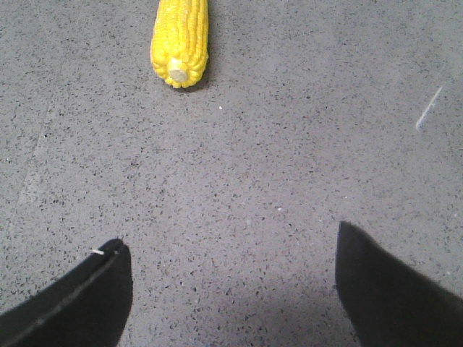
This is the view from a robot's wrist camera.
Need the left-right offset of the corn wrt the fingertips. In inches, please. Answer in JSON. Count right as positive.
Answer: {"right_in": -1.9}
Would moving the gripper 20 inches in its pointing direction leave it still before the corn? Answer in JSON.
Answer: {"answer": false}
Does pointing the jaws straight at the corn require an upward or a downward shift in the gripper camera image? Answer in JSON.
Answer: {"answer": "up"}
